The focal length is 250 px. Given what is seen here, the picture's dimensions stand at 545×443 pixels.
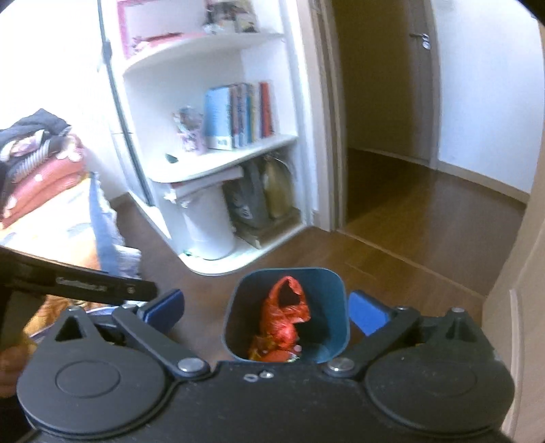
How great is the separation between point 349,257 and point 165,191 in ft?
3.168

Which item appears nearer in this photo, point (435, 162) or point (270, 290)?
point (270, 290)

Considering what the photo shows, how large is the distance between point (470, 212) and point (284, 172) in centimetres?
118.8

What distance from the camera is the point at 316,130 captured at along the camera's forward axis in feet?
3.838

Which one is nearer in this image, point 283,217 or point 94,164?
point 283,217

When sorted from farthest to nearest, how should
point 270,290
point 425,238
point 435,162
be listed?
point 435,162 > point 425,238 > point 270,290

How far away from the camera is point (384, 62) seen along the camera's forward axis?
162.7 centimetres

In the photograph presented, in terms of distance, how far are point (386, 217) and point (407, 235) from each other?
18.7 centimetres

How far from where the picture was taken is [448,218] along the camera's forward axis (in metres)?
1.177

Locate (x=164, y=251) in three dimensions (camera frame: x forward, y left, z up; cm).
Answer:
(144.4, 64.5, -9.3)

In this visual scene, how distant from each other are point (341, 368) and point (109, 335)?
8.0 centimetres

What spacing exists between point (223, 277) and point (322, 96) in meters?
0.999

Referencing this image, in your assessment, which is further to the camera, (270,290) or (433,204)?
(433,204)

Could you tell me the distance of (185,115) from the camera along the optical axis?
117.4 centimetres

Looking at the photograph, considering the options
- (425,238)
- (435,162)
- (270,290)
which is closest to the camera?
(270,290)

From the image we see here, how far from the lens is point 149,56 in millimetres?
790

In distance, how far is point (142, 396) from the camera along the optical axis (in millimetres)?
41

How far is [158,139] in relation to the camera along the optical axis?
117.6 centimetres

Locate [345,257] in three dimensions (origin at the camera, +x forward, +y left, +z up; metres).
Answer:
(1.070, -0.329, -0.094)

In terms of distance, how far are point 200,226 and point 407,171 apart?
1619mm

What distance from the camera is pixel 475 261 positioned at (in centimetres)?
86.7

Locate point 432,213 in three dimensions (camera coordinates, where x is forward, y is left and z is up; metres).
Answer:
(1.232, -0.929, 0.129)

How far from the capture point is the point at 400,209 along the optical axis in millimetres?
1306
